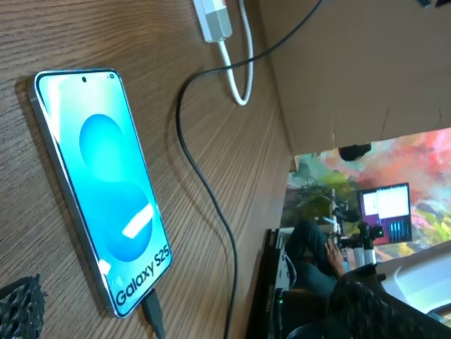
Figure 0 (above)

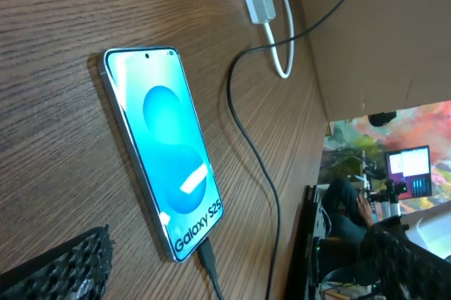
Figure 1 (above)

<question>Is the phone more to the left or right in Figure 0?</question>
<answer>left</answer>
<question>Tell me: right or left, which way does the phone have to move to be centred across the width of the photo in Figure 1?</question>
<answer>right</answer>
